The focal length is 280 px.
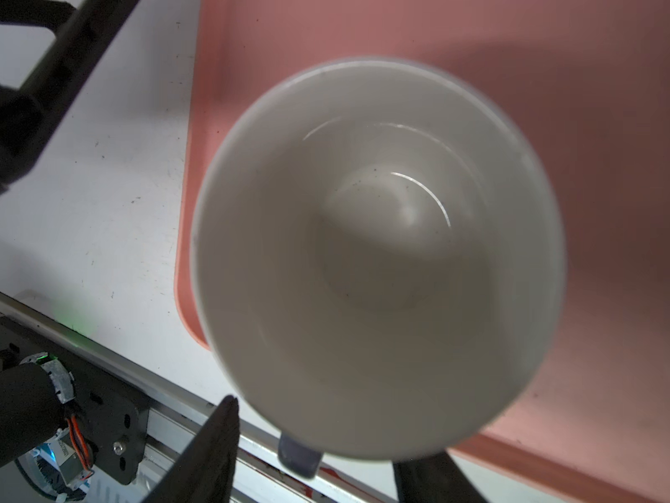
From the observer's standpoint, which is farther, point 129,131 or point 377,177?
point 129,131

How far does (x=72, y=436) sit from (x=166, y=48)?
0.286 meters

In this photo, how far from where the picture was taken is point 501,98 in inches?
5.16

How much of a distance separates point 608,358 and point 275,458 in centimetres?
18.2

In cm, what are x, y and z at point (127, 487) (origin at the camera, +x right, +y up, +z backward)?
(-16.8, -17.6, -21.4)

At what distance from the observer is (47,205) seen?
22.3cm

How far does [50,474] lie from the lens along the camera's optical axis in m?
0.229

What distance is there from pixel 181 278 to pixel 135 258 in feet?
0.181

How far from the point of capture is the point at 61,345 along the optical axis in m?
0.229

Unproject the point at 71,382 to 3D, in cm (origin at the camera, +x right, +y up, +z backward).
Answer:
(-21.6, -10.0, -21.3)

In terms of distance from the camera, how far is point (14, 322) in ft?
0.795

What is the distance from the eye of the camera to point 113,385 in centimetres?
20.5

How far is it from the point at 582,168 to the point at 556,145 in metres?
0.013

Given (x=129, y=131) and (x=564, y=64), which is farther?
(x=129, y=131)

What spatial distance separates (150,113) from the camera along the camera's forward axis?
185mm

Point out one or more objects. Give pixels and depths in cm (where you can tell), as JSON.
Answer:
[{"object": "handle", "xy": [299, 457]}, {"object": "lavender cup", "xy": [378, 260], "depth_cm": 13.9}]

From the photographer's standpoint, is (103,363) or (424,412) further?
(103,363)

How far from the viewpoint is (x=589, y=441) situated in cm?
13.4
